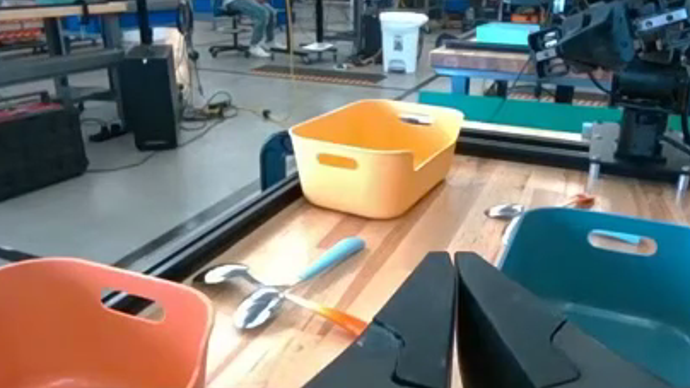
Input: For a person standing where the camera is and facing the same way, which hand, right or left, is nearer to the dark blue bin at pixel [646, 299]?
Output: right
Input: If the orange plastic bin at pixel [16, 340] were shoved to the right across the picture, would it head toward the middle or the edge?
Output: the middle
